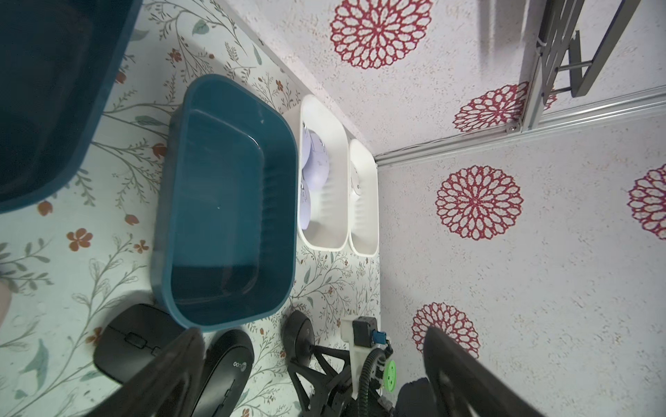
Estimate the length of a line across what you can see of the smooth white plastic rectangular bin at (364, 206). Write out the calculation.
Actual size ≈ 25.2 cm
Edges: (363, 146), (363, 255)
Size in pixels = 255 − 146 = 109 px
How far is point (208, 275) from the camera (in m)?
0.28
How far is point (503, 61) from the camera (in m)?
0.47
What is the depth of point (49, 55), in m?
0.19
